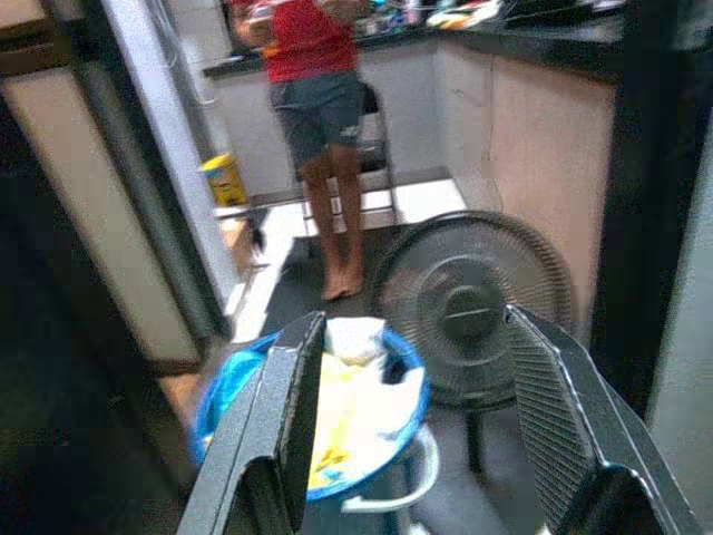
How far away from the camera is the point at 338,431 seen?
0.604 meters

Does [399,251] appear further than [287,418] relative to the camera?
Yes

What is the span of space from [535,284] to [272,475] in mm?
720

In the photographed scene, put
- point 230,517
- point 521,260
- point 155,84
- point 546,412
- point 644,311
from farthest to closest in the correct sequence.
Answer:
point 155,84 > point 521,260 > point 644,311 > point 546,412 > point 230,517

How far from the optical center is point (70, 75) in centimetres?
101.6

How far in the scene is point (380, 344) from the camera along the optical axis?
2.214 ft

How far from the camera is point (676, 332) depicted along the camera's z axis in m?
0.530

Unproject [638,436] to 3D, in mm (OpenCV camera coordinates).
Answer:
(41, 25, 69)

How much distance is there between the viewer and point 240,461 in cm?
6.8

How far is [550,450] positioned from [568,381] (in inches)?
0.54

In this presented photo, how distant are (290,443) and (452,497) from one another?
3.223 feet

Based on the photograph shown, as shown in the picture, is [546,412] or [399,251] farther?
[399,251]

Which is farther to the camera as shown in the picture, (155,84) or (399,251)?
(155,84)

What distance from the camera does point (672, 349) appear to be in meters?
0.543

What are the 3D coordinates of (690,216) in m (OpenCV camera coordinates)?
(0.346, -0.054, 0.483)

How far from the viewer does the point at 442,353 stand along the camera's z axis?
0.751 metres

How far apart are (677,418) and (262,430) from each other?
672 mm

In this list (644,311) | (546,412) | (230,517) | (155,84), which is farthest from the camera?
(155,84)

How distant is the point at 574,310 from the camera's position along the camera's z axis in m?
0.715

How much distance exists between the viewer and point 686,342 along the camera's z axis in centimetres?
53.1

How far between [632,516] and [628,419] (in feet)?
0.044

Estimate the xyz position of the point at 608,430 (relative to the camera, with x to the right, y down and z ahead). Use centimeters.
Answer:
(3.7, 2.5, 6.9)

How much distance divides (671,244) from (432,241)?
333 mm
